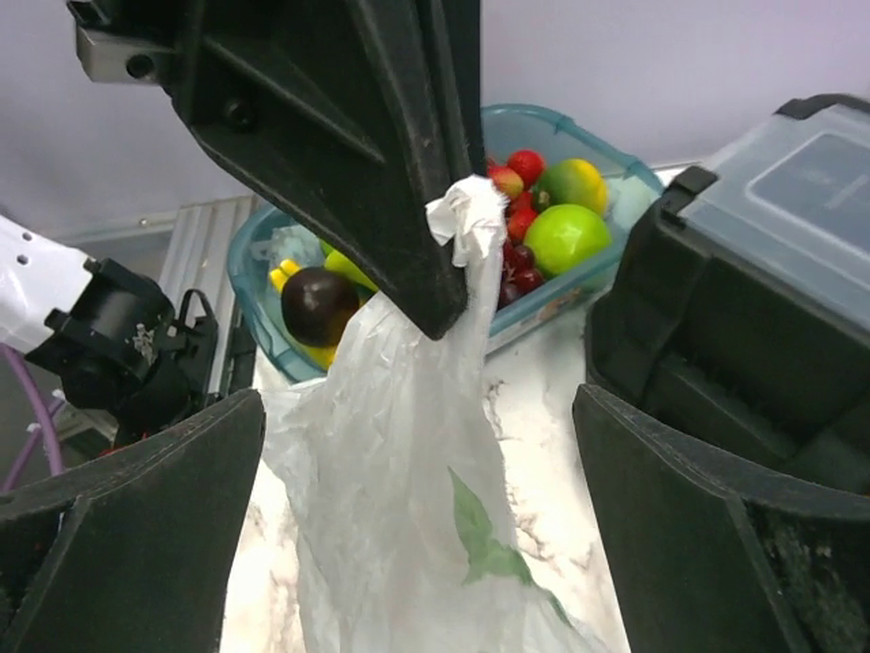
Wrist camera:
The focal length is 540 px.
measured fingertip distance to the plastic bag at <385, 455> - 17 millimeters
